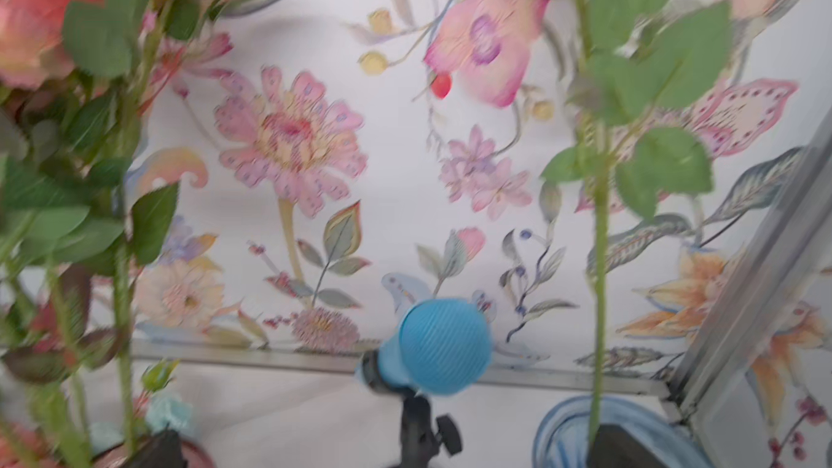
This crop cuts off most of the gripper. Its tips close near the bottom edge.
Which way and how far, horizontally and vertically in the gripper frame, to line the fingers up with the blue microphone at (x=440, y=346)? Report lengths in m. Move the gripper 0.026 m right and 0.053 m down.
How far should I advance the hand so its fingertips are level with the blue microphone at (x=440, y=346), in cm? Around 9.4 cm forward.
